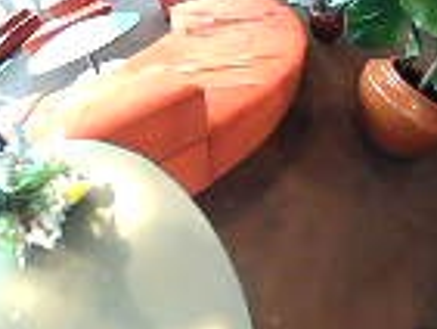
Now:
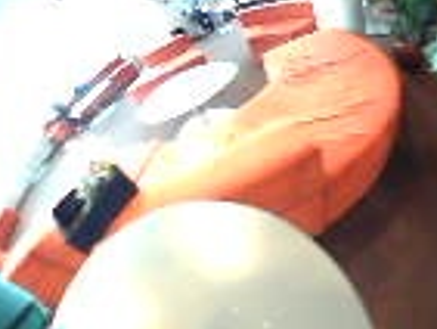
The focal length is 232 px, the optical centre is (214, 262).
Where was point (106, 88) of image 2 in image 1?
[5, 41]
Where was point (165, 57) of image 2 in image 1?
[71, 8]
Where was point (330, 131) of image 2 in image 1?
[221, 80]
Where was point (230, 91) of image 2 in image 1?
[128, 40]
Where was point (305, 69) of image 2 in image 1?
[208, 23]
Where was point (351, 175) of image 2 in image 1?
[241, 125]
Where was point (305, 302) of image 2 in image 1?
[155, 245]
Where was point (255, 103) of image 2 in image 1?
[149, 52]
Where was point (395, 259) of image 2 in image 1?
[285, 213]
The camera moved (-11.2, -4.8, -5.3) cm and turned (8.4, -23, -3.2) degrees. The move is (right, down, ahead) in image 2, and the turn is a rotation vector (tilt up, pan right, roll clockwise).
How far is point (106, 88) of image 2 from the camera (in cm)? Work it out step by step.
Same point in image 1: (5, 41)
Lens distortion: too large to triangulate
Estimated depth ≈ 379.1 cm
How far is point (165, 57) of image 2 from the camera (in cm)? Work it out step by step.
Same point in image 1: (71, 8)
Lens distortion: too large to triangulate
Estimated depth ≈ 259.9 cm
